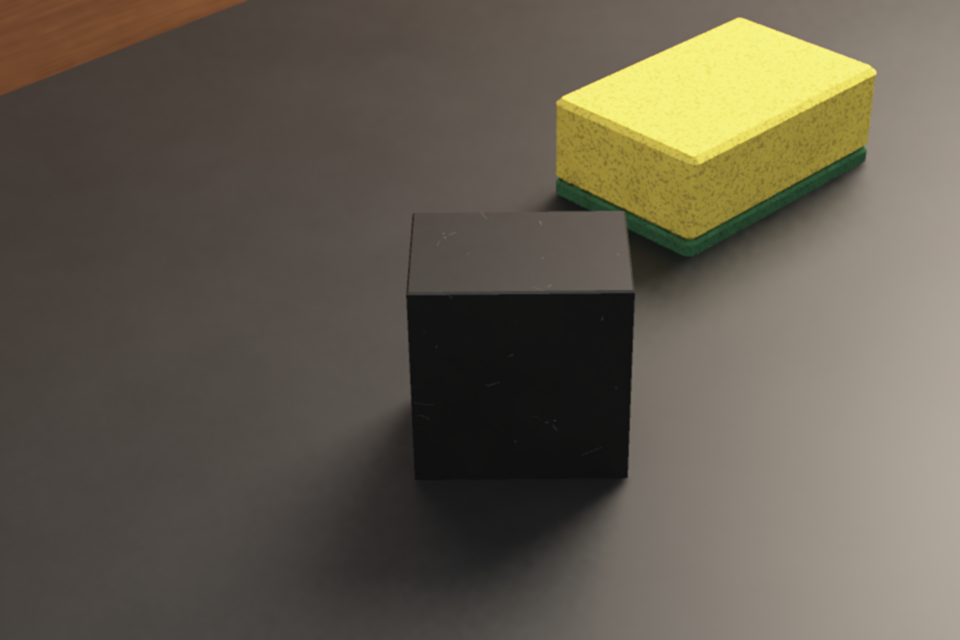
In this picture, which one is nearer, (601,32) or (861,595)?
(861,595)

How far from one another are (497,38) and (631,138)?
6.54 inches

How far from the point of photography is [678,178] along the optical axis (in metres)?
0.561

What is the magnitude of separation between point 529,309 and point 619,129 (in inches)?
5.61

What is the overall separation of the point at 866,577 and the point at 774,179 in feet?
0.600

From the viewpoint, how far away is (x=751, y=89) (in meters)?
0.594

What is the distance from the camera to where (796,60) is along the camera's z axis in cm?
61.2

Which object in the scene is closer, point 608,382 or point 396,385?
point 608,382

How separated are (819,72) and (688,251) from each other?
3.37 inches

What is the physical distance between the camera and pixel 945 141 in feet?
2.096

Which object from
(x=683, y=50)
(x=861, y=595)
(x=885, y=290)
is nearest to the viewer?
(x=861, y=595)

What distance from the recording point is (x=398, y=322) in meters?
0.545

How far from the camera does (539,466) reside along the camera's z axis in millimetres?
476

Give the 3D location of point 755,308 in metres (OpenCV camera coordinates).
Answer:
(0.086, -0.004, 0.549)

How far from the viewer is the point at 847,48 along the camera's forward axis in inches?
27.82

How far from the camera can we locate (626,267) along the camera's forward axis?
1.491 feet

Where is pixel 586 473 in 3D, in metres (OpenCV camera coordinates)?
(0.029, 0.042, 0.477)
